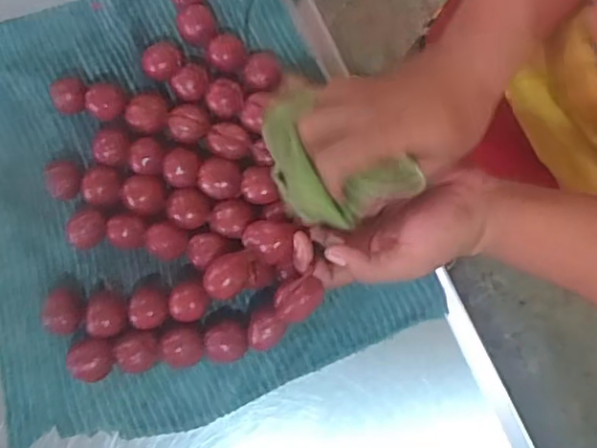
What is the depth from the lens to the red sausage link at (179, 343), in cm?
49.8
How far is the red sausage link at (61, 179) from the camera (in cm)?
51.9
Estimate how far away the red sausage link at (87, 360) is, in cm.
49.1
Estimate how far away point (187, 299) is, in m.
0.48
